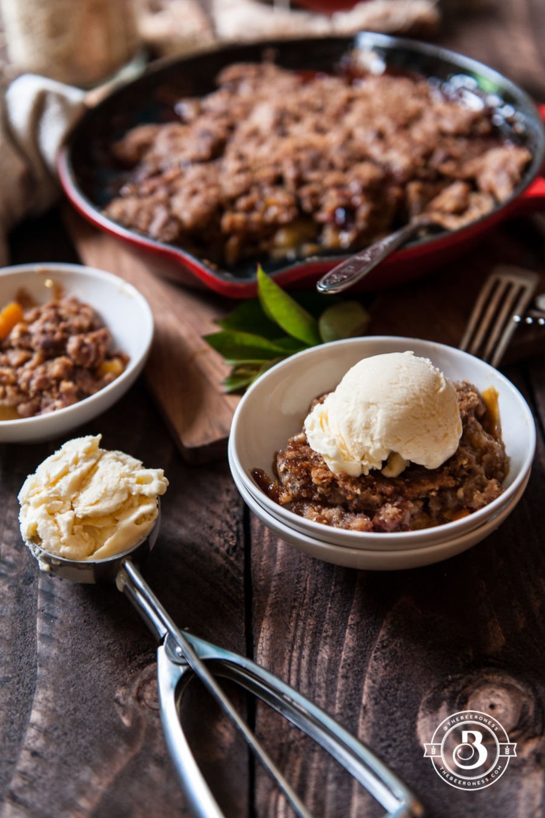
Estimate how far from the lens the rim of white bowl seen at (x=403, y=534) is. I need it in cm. 44.4 cm
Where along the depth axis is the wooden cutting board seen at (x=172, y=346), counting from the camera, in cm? 59.9 cm
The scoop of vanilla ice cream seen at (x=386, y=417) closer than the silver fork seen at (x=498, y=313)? yes
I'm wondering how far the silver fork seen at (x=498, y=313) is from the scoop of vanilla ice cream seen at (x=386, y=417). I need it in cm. 16.1 cm
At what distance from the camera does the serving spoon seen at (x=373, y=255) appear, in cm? 55.2 cm
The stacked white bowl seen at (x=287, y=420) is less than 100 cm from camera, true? yes
